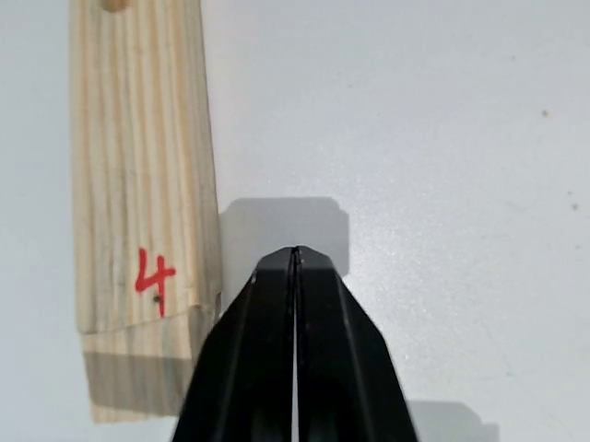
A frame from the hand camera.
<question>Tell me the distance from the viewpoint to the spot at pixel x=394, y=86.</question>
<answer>around 10.7 centimetres</answer>
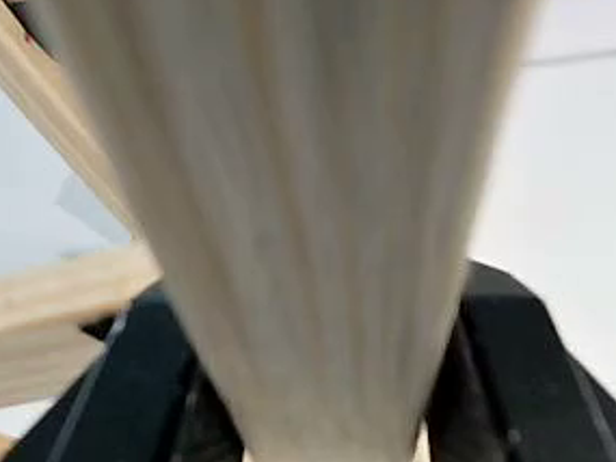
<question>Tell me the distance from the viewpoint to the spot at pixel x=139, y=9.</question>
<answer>around 4.4 centimetres</answer>
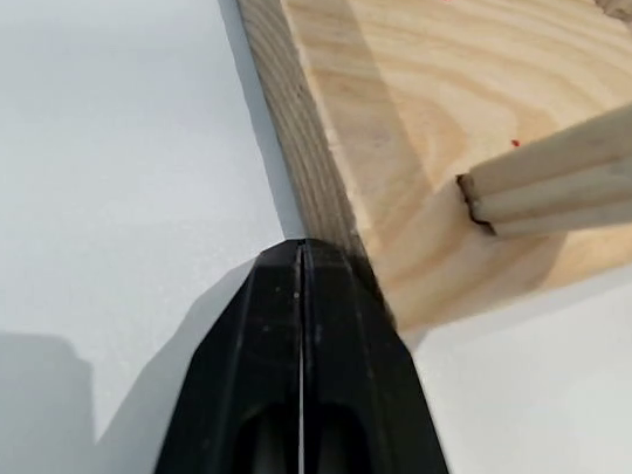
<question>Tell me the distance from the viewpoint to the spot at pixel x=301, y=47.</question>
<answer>around 10.3 centimetres</answer>
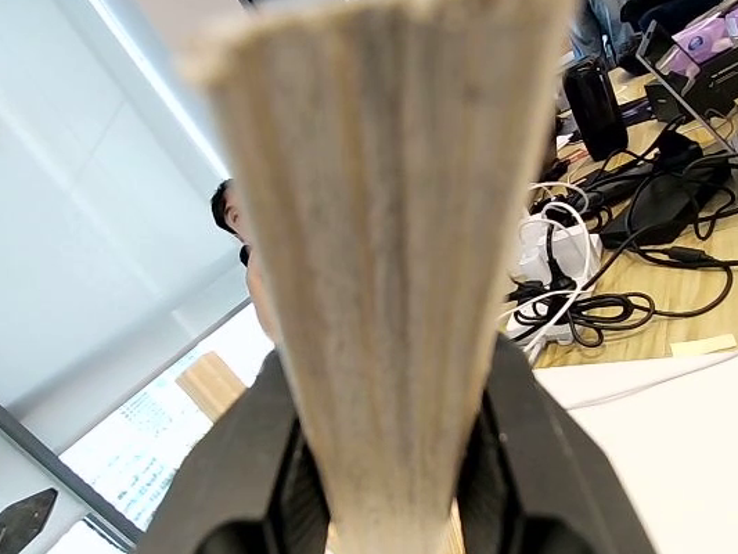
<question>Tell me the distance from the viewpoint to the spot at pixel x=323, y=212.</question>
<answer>around 5.0 centimetres</answer>
